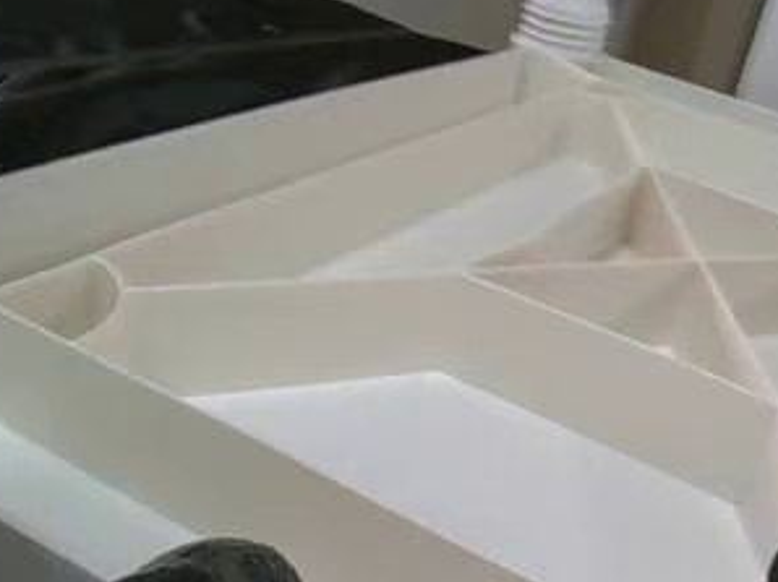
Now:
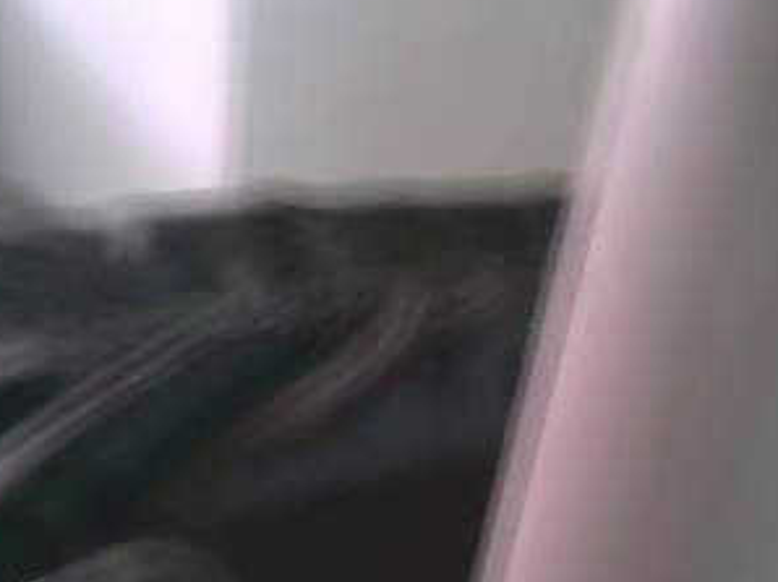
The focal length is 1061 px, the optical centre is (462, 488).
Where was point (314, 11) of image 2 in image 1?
out of view
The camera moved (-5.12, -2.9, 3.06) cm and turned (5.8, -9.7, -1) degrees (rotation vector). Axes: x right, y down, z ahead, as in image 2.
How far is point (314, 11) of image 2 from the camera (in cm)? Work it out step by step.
Match in image 1: out of view, so can't triangulate
Estimated depth ≈ 78.1 cm
